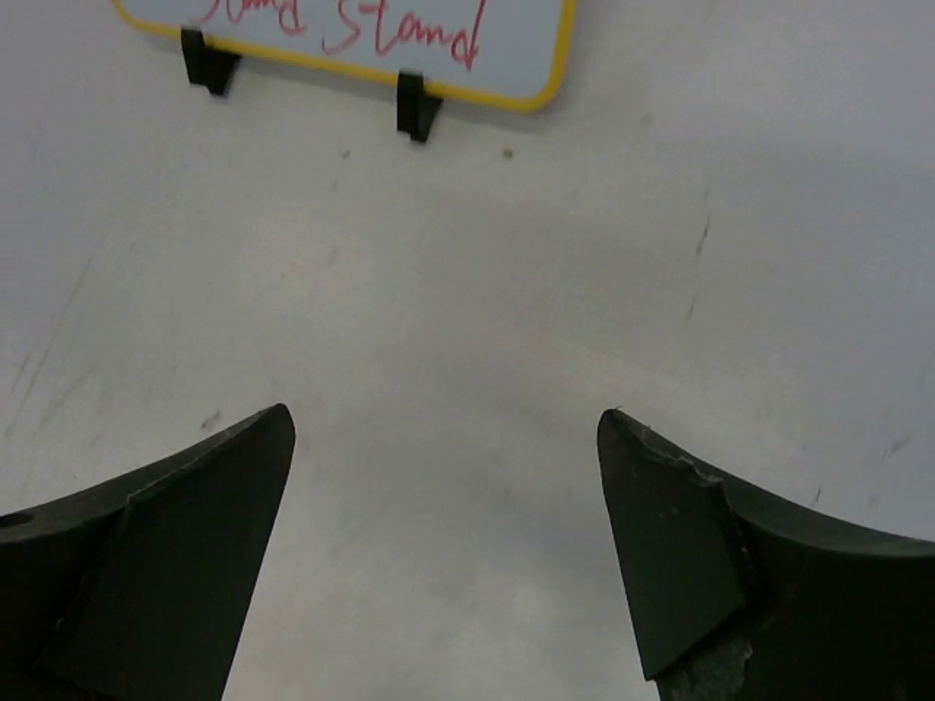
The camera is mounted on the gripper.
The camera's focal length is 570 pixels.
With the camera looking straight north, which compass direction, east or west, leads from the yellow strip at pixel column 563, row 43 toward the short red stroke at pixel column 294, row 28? West
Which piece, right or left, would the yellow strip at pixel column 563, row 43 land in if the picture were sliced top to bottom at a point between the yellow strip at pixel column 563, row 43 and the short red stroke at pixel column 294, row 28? Right
